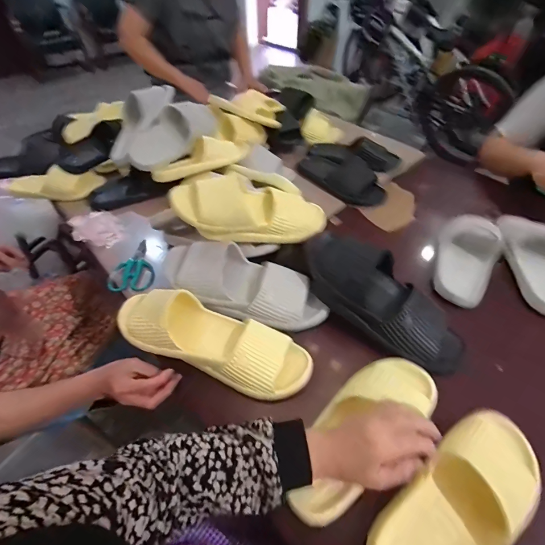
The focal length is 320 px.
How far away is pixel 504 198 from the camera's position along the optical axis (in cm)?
104.6

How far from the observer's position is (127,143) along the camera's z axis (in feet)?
2.745

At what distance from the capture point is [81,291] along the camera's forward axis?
105.9 cm

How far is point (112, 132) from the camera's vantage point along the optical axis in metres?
0.946

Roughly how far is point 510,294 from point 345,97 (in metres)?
1.238

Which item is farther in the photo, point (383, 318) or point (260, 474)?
point (383, 318)

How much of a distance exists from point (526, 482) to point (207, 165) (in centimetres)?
83.3

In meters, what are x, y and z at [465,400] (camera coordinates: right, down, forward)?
(0.299, 0.198, 0.492)

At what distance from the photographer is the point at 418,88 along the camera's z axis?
2.319 meters

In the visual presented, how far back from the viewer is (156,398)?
475mm

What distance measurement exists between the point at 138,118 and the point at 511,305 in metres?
0.974

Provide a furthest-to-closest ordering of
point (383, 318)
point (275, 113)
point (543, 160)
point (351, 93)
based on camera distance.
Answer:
point (351, 93) → point (275, 113) → point (543, 160) → point (383, 318)

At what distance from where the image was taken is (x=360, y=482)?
0.350 m

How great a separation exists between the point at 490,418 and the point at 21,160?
1282 millimetres

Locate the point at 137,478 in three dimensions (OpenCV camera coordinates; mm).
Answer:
(-130, 198, 306)

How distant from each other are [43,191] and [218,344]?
646 millimetres

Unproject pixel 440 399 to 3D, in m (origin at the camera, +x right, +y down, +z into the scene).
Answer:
(0.260, 0.197, 0.493)

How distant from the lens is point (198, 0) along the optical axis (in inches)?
47.69

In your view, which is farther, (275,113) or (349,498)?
(275,113)

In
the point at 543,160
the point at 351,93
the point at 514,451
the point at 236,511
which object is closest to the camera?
the point at 236,511

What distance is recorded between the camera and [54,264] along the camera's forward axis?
170.4 cm

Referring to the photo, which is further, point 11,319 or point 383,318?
point 11,319

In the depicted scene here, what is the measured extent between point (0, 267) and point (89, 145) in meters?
0.399
